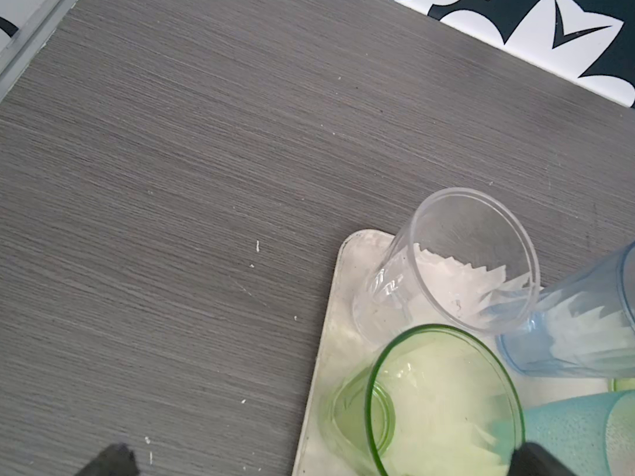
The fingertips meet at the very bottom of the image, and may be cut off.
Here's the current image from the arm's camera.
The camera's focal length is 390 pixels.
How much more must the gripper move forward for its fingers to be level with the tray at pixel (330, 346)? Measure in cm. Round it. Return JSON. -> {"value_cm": 19}
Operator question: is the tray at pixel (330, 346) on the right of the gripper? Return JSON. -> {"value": true}
